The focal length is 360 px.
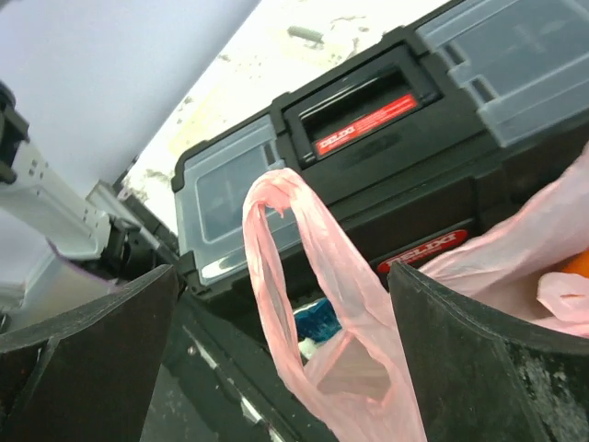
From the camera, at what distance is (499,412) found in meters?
0.069

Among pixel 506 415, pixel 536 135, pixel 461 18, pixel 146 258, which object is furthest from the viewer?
pixel 146 258

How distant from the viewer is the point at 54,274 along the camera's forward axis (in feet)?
2.426

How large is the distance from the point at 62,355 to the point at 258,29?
815mm

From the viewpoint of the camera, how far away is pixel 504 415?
2.64 inches

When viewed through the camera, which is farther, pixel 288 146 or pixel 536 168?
pixel 288 146

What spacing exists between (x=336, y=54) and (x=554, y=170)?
39.0 centimetres

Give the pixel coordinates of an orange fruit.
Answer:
[572,265]

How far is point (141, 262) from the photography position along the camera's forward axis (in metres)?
0.579

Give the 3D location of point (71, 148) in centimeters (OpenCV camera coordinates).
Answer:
(-45.9, -15.1, 72.7)

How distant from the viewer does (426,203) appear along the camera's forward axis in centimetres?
26.0

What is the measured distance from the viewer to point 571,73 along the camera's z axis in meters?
0.239

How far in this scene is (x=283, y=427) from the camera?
0.436 meters

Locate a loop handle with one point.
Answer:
(276, 198)

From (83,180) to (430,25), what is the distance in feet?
2.447

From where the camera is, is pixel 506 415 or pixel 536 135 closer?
pixel 506 415

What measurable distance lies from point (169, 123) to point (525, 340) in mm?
804

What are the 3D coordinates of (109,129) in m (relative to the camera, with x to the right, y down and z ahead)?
(-0.398, -0.199, 0.762)

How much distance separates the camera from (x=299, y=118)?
33.2 centimetres
